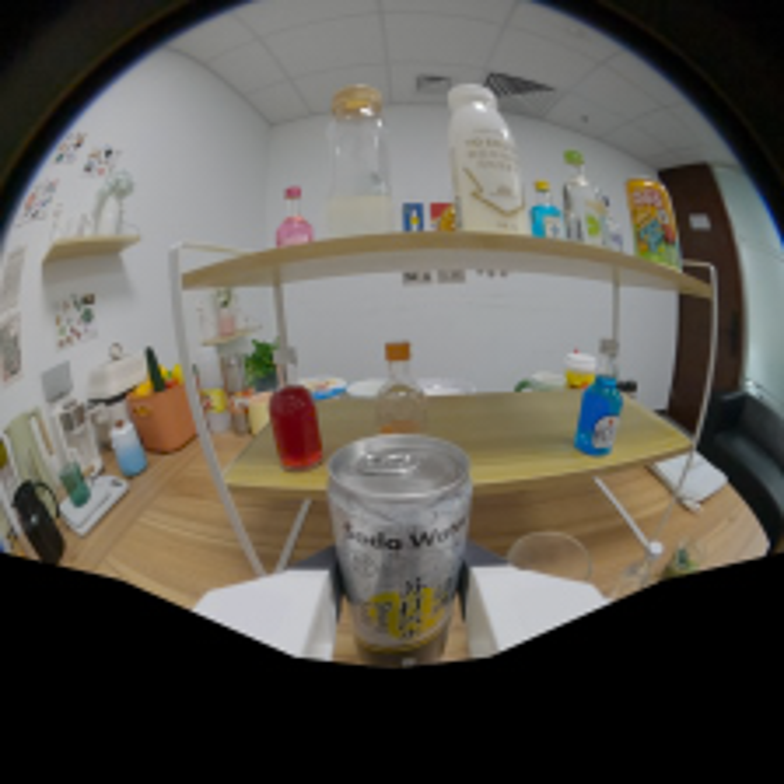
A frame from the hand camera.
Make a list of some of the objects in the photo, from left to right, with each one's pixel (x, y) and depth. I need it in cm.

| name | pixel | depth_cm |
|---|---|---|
| orange planter | [162, 421] | 54.4 |
| pink bottle | [292, 229] | 27.1 |
| red bottle | [295, 428] | 22.4 |
| clear bottle | [358, 201] | 16.8 |
| clear bottle | [400, 404] | 21.3 |
| white bottle | [484, 155] | 14.9 |
| two-tier wooden shelf | [512, 442] | 26.3 |
| clear bottle | [547, 222] | 24.9 |
| clear bottle | [586, 215] | 16.3 |
| blue bottle | [600, 411] | 20.8 |
| clear bottle | [610, 225] | 23.8 |

